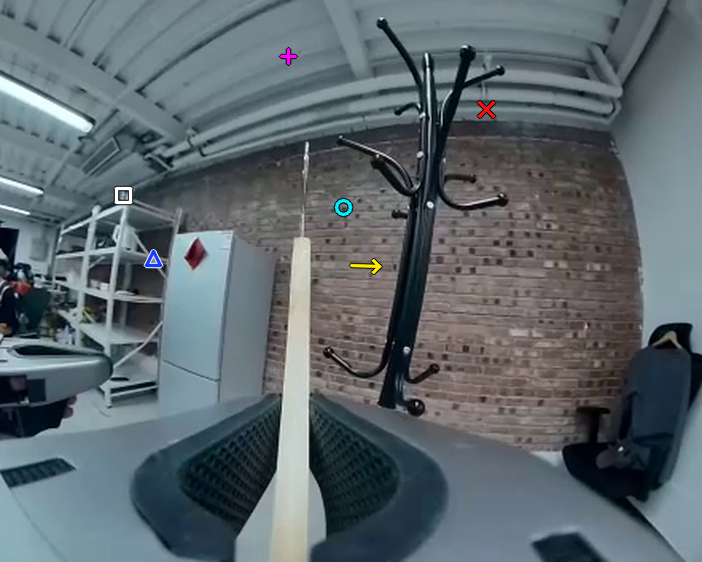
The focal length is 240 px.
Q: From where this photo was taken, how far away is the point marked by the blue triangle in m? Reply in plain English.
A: Roughly 1.76 m from the viewpoint.
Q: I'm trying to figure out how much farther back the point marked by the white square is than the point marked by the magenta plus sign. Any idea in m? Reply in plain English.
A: My estimate is 0.25 m.
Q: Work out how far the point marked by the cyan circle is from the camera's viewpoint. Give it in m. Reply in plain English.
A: Estimated at 1.69 m.
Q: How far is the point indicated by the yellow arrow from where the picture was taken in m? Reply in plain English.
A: It's 1.59 m away.
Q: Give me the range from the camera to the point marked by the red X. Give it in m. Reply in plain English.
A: Depth: 1.38 m.
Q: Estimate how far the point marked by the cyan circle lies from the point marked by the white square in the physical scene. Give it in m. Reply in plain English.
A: Best guess: 2.11 m.
